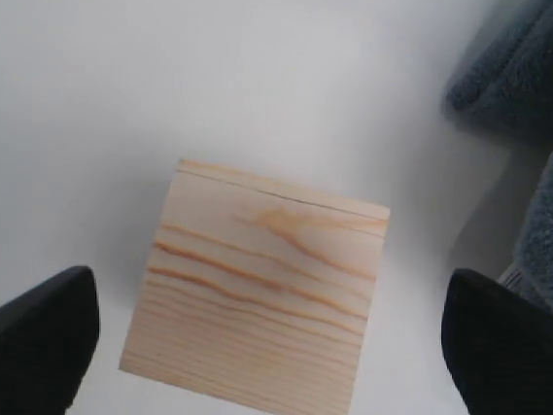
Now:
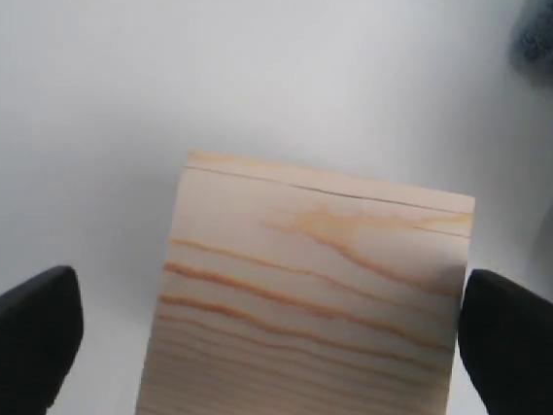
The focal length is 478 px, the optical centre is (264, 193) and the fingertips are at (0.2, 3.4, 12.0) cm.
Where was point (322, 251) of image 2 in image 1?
[276, 240]
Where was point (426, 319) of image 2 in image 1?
[348, 294]
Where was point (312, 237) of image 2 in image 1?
[269, 230]
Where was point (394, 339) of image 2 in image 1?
[323, 308]
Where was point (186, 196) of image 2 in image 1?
[175, 192]
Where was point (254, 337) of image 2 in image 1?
[218, 302]
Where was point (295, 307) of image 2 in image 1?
[252, 281]
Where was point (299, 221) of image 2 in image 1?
[261, 217]
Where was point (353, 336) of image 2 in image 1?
[293, 304]
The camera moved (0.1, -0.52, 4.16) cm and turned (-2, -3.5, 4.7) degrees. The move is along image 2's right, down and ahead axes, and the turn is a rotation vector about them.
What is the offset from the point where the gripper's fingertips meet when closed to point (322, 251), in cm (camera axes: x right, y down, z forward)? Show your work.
In image 1: (276, 240)
Lens distortion: small
Corrected for the turn = (276, 240) rotated by (2, 3.5, -4.7) degrees = (308, 221)
Shift in y = 221 - 251 = -30 px
Pixels from centre = 221 - 193 = 28 px
Depth = (focal length * move down - pixels from centre * move ahead) / shift = (478 * (-0.52) - 28 * 4.16) / (-30) = (-248.56 - 116.48) / (-30) = -365.04 / (-30) = 12.2 cm
Right of the camera = (x - centre x) * depth / focal length = (322 - 264) * 12.2 / 478 = 1.5 cm
Down from the camera = (y - centre y) * depth / focal length = (251 - 193) * 12.2 / 478 = 1.5 cm
From the fingertips = (right, down, depth) - fingertips = (1.5, 1.5, 12.2) - (0.2, 3.4, 12.0) = (1.3, -1.9, 0.2) cm
If I closed now, would that point be between the fingertips? maybe
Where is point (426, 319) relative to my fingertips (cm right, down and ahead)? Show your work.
In image 1: (348, 294)
Lens distortion: small
Corrected for the turn = (348, 294) rotated by (2, 3.5, -4.7) degrees = (385, 269)
Shift in y = 269 - 319 = -50 px
Pixels from centre = 269 - 193 = 76 px
Depth = (focal length * move down - pixels from centre * move ahead) / shift = (478 * (-0.52) - 76 * 4.16) / (-50) = (-248.56 - 316.16) / (-50) = -564.72 / (-50) = 11.3 cm
Right of the camera = (x - centre x) * depth / focal length = (426 - 264) * 11.3 / 478 = 3.8 cm
Down from the camera = (y - centre y) * depth / focal length = (319 - 193) * 11.3 / 478 = 3.0 cm
From the fingertips = (right, down, depth) - fingertips = (3.8, 3.0, 11.3) - (0.2, 3.4, 12.0) = (3.6, -0.4, -0.7) cm
If I closed now, would that point be between the fingertips? maybe
